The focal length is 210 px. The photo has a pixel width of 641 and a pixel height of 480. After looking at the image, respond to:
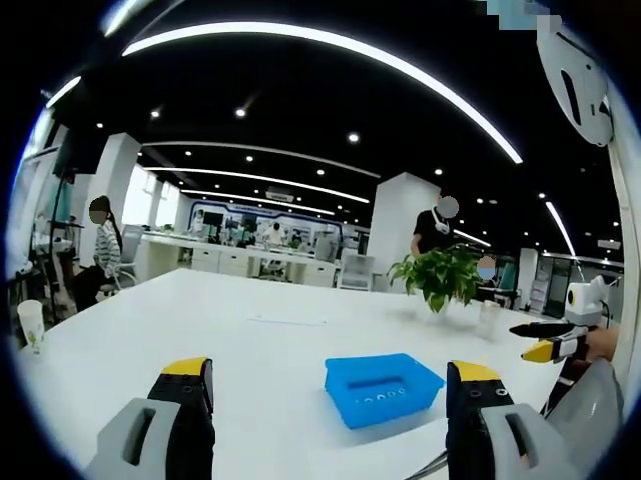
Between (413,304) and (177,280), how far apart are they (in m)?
1.187

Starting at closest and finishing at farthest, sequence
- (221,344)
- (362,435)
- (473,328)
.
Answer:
(362,435), (221,344), (473,328)

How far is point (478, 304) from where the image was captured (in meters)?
1.364

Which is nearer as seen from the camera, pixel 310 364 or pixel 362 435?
pixel 362 435

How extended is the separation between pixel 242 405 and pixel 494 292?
6.665 feet

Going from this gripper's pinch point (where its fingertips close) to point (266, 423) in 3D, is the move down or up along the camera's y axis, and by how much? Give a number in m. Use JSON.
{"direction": "down", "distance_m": 0.147}

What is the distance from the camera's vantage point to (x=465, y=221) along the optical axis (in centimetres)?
453.2

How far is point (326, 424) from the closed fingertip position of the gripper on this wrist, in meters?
0.190

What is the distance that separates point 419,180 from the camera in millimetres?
3261

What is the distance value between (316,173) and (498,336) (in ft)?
15.087

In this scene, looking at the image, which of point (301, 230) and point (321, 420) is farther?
point (301, 230)

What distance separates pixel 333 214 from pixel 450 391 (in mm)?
5551

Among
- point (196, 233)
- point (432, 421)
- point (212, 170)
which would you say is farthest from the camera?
point (196, 233)

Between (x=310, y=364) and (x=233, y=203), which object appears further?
(x=233, y=203)

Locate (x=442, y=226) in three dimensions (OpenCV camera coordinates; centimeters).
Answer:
(96.2, -30.3, 165.6)

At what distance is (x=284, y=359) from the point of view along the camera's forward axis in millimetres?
378

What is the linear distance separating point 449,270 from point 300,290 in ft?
2.244

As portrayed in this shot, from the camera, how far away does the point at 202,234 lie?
4965 millimetres

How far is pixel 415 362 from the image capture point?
33.4 centimetres

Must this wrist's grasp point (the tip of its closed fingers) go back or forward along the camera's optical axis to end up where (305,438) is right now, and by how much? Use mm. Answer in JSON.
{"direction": "forward", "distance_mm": 71}

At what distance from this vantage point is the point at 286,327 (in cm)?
54.6

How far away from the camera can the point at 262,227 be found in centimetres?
538.9

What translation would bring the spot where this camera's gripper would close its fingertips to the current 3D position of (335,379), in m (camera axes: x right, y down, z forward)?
(0.000, 0.106, 0.145)

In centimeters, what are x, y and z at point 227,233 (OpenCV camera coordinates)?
(-284.3, -75.4, 522.8)

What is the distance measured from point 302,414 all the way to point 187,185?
282.32 inches

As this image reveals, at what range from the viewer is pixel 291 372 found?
33.6 cm

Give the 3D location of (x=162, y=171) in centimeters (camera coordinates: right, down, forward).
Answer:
(-473.8, -251.2, 407.9)
